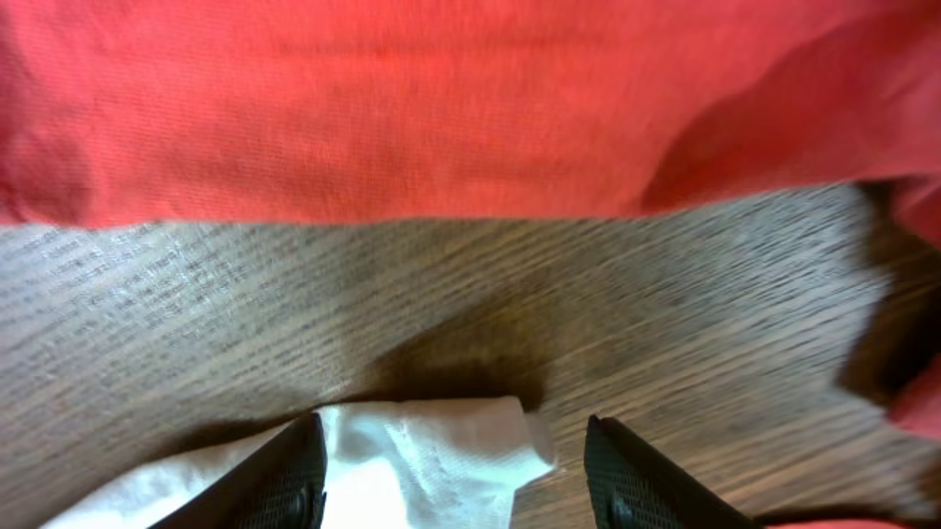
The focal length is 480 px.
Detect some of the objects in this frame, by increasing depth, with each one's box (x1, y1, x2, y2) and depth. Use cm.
- red cloth: [0, 0, 941, 245], 8.8 cm
- white cloth: [43, 397, 554, 529], 10.7 cm

